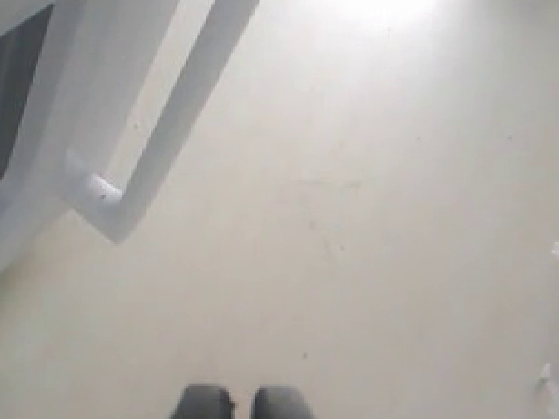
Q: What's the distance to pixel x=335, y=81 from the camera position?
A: 23.2 inches.
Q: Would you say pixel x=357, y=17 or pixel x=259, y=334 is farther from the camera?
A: Pixel x=357, y=17.
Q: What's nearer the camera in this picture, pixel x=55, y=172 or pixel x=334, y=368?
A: Pixel x=55, y=172.
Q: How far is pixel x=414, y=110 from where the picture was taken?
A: 23.8 inches.
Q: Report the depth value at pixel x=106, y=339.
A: 16.7 inches.
